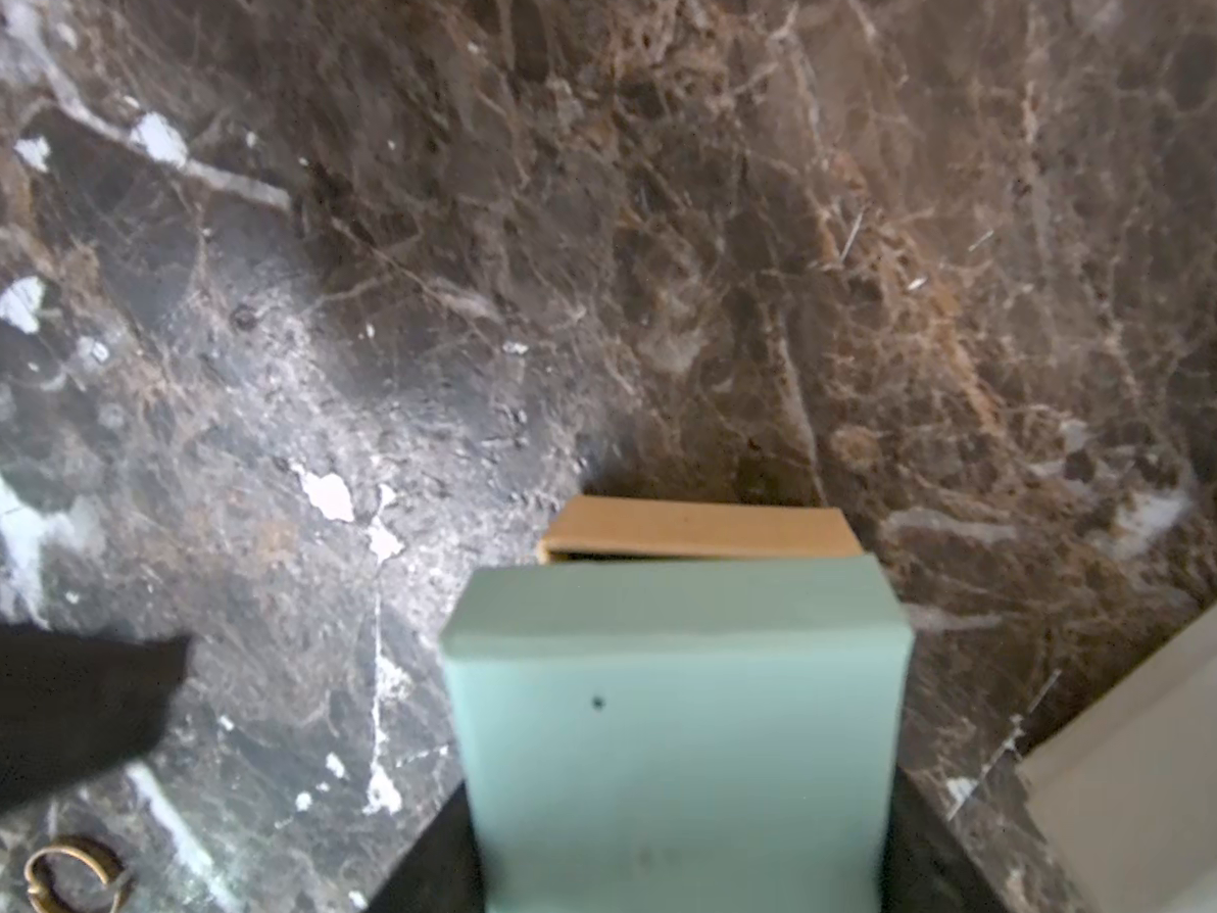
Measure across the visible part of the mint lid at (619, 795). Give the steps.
True size ≈ 4.6 cm
Edges: (469, 798), (891, 791)
Apparent size = sqrt((891 - 469)^2 + (798 - 791)^2) = 422 px
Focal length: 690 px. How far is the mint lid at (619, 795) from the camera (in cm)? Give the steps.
Depth = focal length * true size / apparent size = 690 * 4.6 / 422 = 7.5 cm
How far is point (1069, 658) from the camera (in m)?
0.127
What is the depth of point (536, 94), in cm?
11.4
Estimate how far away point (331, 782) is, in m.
0.136
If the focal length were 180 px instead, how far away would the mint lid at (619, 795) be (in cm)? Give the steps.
Depth = focal length * true size / apparent size = 180 * 4.6 / 422 = 2.0 cm
